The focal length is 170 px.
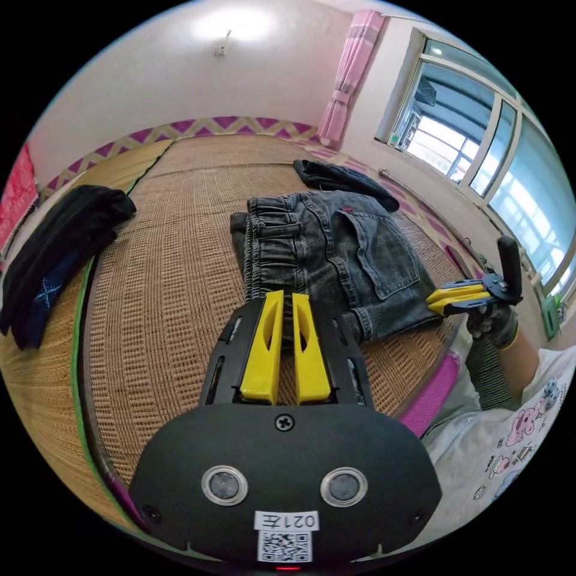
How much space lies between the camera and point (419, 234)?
539 millimetres

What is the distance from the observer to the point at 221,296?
23.4cm

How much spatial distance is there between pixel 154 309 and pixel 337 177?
2.148 ft

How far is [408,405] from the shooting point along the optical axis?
0.629 feet

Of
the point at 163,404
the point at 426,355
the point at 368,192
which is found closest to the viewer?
the point at 163,404

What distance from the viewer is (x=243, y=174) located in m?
0.506

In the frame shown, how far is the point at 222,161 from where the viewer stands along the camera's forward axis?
58.5cm

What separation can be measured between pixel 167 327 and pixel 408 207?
1.179 metres

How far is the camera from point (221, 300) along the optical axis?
0.760ft

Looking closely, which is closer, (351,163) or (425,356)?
(425,356)

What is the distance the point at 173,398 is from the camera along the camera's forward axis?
5.77 inches

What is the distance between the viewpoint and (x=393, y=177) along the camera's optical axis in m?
1.125

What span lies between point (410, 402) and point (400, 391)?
3.3cm

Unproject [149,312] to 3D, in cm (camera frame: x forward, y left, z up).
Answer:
(19.3, 20.3, -2.8)

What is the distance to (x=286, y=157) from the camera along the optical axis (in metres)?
0.765

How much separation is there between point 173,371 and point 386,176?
178.6cm

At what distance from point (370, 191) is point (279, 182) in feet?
1.114

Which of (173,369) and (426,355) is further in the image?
(426,355)

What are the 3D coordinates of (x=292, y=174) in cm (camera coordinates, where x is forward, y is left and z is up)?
(58.0, -1.1, 47.5)

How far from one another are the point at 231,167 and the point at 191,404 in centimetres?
74.3

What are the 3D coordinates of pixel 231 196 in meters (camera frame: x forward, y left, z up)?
(0.396, 0.157, 0.260)

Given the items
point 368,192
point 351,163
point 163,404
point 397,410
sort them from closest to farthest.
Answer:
point 163,404 < point 397,410 < point 368,192 < point 351,163

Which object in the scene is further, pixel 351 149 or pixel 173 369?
pixel 351 149
